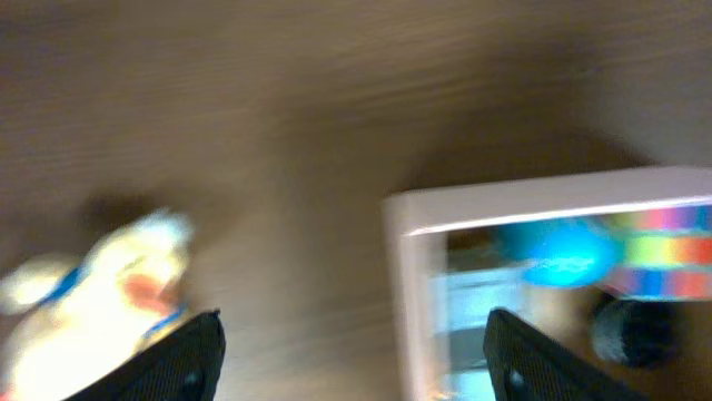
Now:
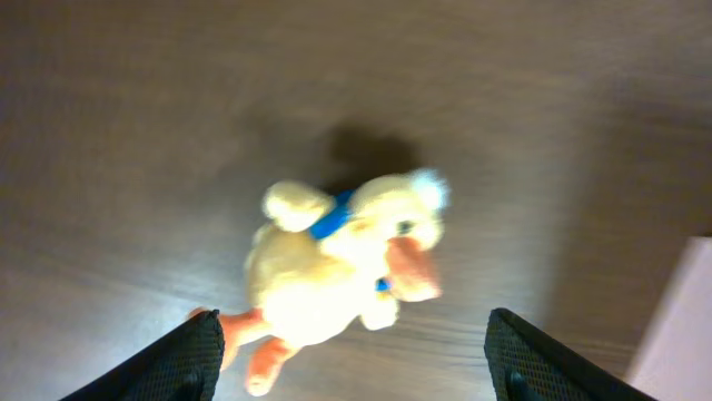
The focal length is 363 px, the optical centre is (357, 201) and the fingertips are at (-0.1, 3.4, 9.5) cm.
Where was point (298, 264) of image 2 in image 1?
[43, 330]
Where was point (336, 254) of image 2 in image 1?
[75, 309]
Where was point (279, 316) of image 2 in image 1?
[32, 381]
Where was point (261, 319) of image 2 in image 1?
[14, 390]
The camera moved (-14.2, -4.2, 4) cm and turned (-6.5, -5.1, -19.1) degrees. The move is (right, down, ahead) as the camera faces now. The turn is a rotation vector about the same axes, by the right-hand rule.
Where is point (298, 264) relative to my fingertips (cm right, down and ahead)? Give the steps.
Same point in image 1: (43, 330)
Lens distortion: small
Without the rotation = (43, 330) rotated by (6.5, 5.1, 19.1) degrees = (84, 185)
Shift in x = 84 - 298 = -214 px
Pixels from centre = 84 - 357 = -273 px
Depth = (focal length * move right - pixels from centre * move ahead) / shift = (363 * (-14.2) - (-273) * 4) / (-214) = (-5154.6 - (-1092)) / (-214) = -4062.6 / (-214) = 19.0 cm
Right of the camera = (x - centre x) * depth / focal length = (298 - 357) * 19.0 / 363 = -3.1 cm
Down from the camera = (y - centre y) * depth / focal length = (264 - 201) * 19.0 / 363 = 3.3 cm
Offset = (right, down, depth) - fingertips = (-3.1, 3.3, 19.0) - (-0.1, 3.4, 9.5) = (-3.0, -0.1, 9.5) cm
Between the fingers? no
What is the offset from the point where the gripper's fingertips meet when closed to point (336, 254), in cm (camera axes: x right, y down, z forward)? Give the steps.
Same point in image 1: (75, 309)
Lens distortion: small
Without the rotation = (75, 309) rotated by (6.5, 5.1, 19.1) degrees = (115, 176)
Shift in x = 115 - 336 = -221 px
Pixels from centre = 115 - 357 = -242 px
Depth = (focal length * move right - pixels from centre * move ahead) / shift = (363 * (-14.2) - (-242) * 4) / (-221) = (-5154.6 - (-968)) / (-221) = -4186.6 / (-221) = 18.9 cm
Right of the camera = (x - centre x) * depth / focal length = (336 - 357) * 18.9 / 363 = -1.1 cm
Down from the camera = (y - centre y) * depth / focal length = (254 - 201) * 18.9 / 363 = 2.8 cm
Offset = (right, down, depth) - fingertips = (-1.1, 2.8, 18.9) - (-0.1, 3.4, 9.5) = (-1.0, -0.6, 9.4) cm
Between the fingers? no
